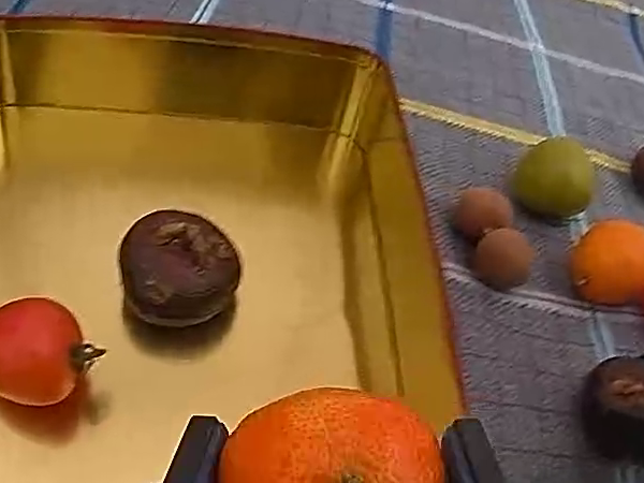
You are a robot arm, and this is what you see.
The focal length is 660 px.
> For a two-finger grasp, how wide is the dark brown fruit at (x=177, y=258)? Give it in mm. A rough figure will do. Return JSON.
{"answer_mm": 39}
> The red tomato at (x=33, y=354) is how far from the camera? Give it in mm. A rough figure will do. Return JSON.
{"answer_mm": 171}
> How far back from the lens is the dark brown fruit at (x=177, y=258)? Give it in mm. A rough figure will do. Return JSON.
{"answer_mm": 206}
